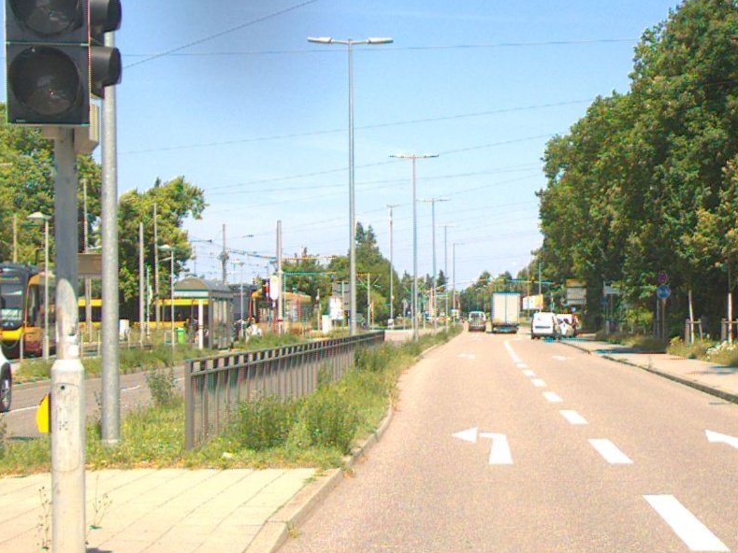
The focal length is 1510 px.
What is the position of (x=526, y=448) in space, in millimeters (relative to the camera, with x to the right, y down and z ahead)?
(1818, 1899, 17358)

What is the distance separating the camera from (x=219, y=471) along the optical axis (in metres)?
14.0

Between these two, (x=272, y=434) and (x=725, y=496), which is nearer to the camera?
(x=725, y=496)

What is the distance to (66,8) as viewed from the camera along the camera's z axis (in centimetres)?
731

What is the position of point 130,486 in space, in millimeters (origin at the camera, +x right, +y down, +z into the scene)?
(-1972, 1669, 12808)

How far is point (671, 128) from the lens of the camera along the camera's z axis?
59889 mm

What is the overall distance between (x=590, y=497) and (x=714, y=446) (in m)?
5.29

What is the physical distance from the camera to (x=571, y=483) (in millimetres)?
13793

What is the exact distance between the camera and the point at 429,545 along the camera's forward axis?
1004cm

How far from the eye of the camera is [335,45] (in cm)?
4175

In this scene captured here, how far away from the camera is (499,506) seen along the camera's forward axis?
472 inches

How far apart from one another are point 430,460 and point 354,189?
2587 centimetres

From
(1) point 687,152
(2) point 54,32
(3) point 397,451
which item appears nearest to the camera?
(2) point 54,32

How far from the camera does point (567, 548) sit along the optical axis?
990 cm

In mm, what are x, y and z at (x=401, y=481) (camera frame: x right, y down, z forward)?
(302, 1803, 13952)

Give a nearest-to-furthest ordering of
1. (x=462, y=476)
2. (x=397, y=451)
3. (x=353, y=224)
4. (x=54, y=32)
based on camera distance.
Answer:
(x=54, y=32)
(x=462, y=476)
(x=397, y=451)
(x=353, y=224)

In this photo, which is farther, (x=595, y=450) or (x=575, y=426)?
(x=575, y=426)

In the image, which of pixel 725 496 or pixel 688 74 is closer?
pixel 725 496

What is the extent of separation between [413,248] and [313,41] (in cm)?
2983

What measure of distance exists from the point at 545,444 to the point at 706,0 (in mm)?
47542

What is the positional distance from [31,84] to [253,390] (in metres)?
11.6

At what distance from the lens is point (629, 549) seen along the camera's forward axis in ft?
31.8

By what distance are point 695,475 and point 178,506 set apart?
5476mm
